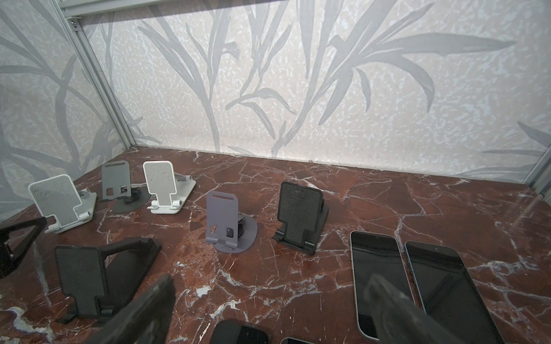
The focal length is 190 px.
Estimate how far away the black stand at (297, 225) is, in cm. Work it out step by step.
Real size ≈ 10.4 cm
Endpoints: (292, 248), (307, 186)
Size in the image = √((307 - 292)² + (248 - 186)²) = 64 px
Depth = focal length · real size / size in the image = 190 · 10.4 / 64 = 30.9 cm
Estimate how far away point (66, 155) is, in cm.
61.0
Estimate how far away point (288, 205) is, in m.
0.318
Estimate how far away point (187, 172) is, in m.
0.556
